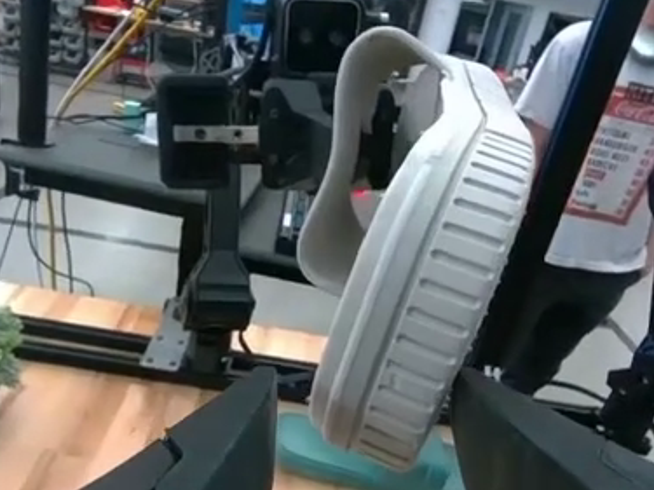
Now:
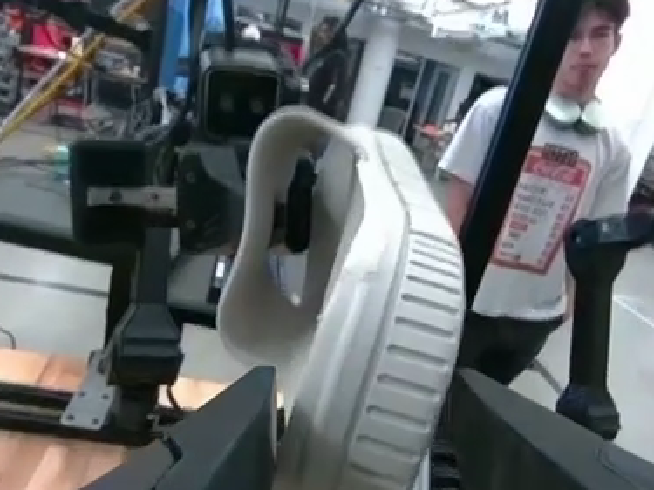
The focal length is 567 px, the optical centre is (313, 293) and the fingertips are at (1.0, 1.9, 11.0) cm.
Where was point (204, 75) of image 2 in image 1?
[285, 7]
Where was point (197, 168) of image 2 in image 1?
[280, 102]
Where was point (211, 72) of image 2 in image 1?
[293, 2]
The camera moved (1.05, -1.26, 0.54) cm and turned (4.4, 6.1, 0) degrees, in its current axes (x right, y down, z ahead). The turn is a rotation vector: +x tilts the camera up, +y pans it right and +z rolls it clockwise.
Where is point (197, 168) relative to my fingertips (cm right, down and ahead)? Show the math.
In image 1: (280, 102)
Lens distortion: small
Corrected for the turn = (280, 102) rotated by (-4.4, -6.1, 0) degrees = (220, 147)
Parallax in x = 220 - 197 = 23 px
Pixels from centre = 220 - 313 = -93 px
Depth = (focal length * move right - pixels from centre * move ahead) / parallax = (567 * 1.05 - (-93) * 0.54) / 23 = (595.35 - (-50.22)) / 23 = 645.57 / 23 = 28.1 cm
Right of the camera = (x - centre x) * depth / focal length = (197 - 313) * 28.1 / 567 = -5.7 cm
Down from the camera = (y - centre y) * depth / focal length = (168 - 293) * 28.1 / 567 = -6.2 cm
Offset = (right, down, depth) - fingertips = (-5.7, -6.2, 28.1) - (1.0, 1.9, 11.0) = (-6.7, -8.1, 17.1) cm
If I closed now, would that point be between the fingertips? no
